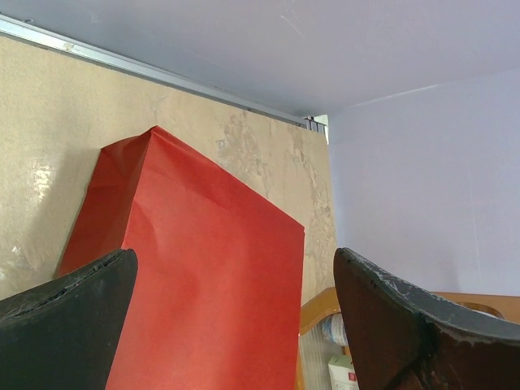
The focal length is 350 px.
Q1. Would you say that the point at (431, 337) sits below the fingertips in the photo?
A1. yes

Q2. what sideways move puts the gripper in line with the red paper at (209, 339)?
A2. 0.026 m to the left

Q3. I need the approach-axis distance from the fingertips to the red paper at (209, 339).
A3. about 0.020 m

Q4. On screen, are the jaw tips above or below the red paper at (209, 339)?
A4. above

